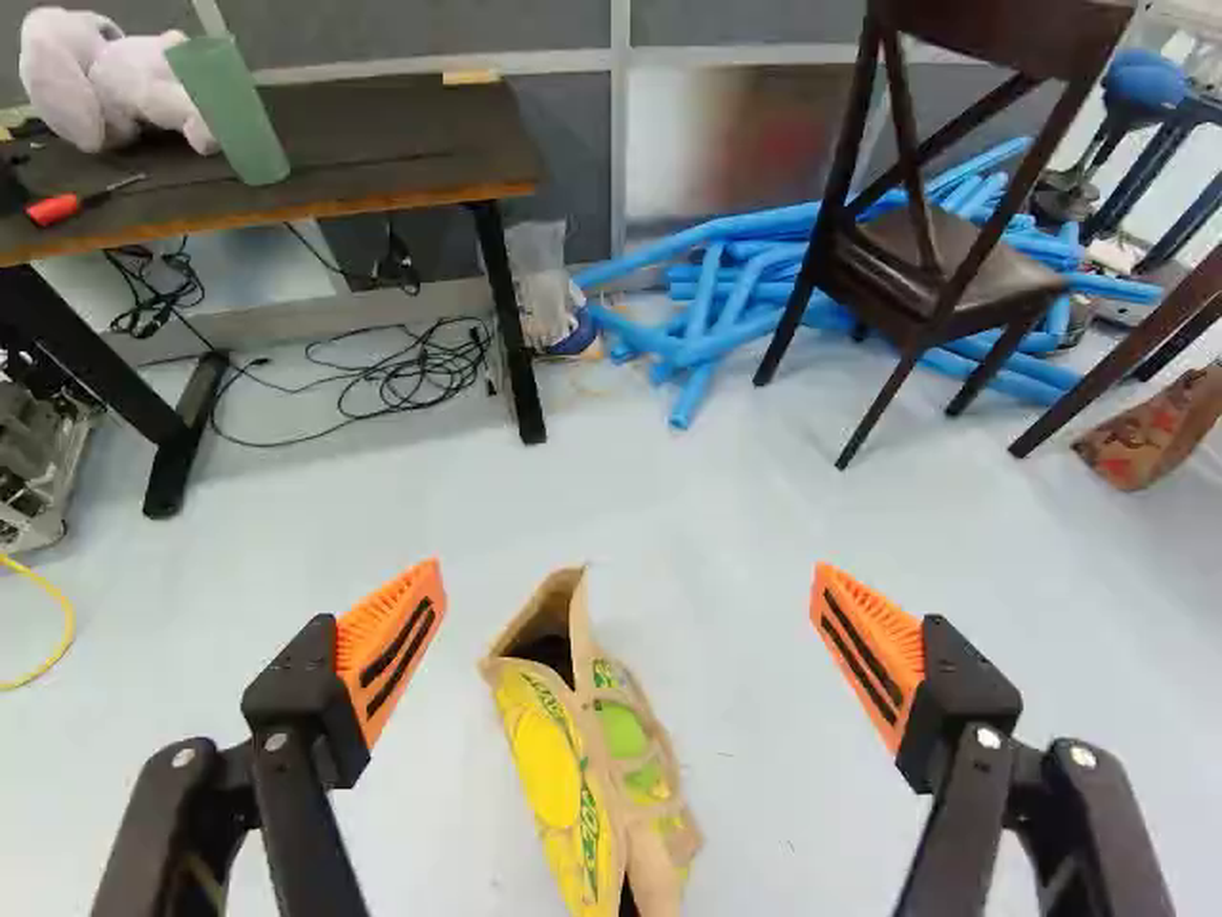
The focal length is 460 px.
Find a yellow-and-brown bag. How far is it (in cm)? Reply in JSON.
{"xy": [592, 765], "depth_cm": 56.0}
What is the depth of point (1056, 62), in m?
0.500
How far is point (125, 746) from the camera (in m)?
0.789
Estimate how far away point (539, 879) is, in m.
0.714
